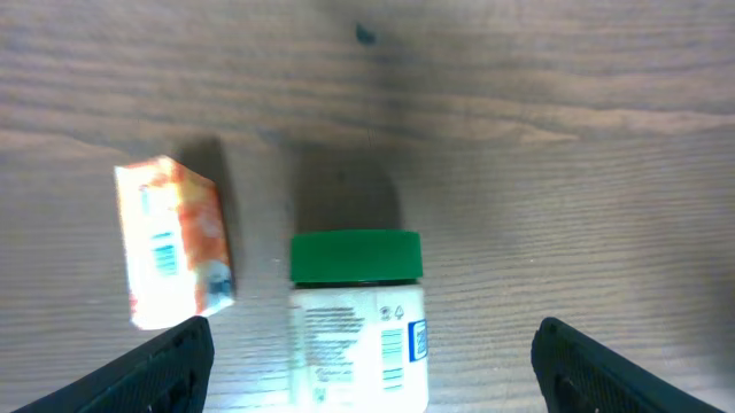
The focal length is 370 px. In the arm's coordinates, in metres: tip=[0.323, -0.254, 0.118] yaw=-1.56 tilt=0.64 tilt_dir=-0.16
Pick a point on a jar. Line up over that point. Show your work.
Jar: at (358, 322)
Going straight down, the gripper lands at: (348, 313)
Offset right in the image ~ 0.005 m
Offset up in the image ~ -0.004 m
Image right, in the arm's axes = (cos(yaw), sin(yaw)) = (cos(-1.56), sin(-1.56)) = (0.011, -1.000)
Image up, in the arm's axes = (-sin(yaw), cos(yaw)) = (1.000, 0.011)
Move = offset right * image right + offset up * image up = 0.005 * (0.011, -1.000) + (-0.004) * (1.000, 0.011) = (-0.004, -0.005) m
Target = tip + move = (0.323, -0.254) + (-0.004, -0.005) = (0.319, -0.259) m
Distance to move = sqrt((-0.004)**2 + (-0.005)**2) = 0.006 m
Lined up before the move (within 0.02 m)? 0.006 < 0.02, so yes
